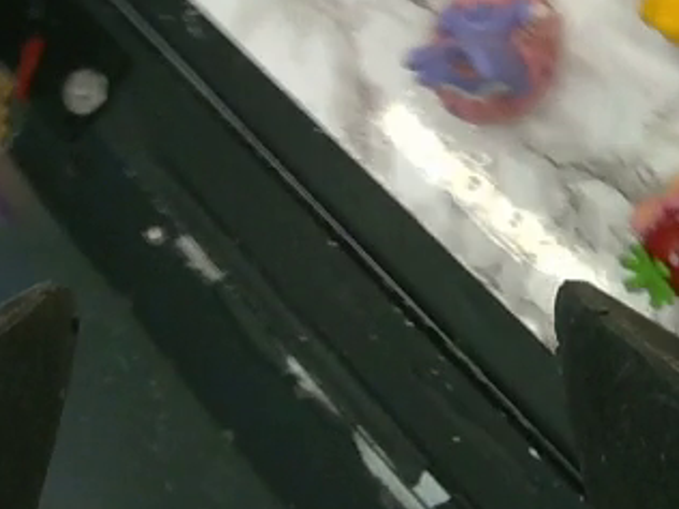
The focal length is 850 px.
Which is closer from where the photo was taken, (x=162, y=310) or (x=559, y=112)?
(x=559, y=112)

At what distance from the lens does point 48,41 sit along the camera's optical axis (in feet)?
1.706

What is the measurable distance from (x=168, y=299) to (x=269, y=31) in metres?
0.161

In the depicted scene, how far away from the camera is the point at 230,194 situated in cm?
45.8

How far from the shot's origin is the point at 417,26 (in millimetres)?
396

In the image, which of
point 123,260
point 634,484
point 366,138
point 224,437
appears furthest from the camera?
point 123,260

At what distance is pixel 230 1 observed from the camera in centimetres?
45.2

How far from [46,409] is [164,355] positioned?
13.93 inches

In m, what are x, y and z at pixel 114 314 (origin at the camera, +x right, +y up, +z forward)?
(-0.133, -0.035, 0.504)

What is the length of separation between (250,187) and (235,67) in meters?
0.067

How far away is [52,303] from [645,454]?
93 millimetres

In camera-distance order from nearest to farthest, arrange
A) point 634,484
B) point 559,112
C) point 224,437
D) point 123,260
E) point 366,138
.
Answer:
point 634,484, point 559,112, point 366,138, point 224,437, point 123,260

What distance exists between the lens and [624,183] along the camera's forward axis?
13.80 inches

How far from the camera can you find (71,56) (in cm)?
51.0

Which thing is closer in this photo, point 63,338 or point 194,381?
point 63,338

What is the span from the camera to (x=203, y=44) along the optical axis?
18.34 inches

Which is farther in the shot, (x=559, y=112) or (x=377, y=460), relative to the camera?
(x=377, y=460)

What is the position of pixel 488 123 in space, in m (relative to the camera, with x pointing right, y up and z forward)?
(0.065, 0.058, 0.366)

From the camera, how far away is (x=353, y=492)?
0.424 m

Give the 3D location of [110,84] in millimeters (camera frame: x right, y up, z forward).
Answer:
(-136, 101, 497)

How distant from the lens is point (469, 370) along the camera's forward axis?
394 millimetres

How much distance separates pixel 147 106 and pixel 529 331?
0.255m

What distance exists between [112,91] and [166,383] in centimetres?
17.5
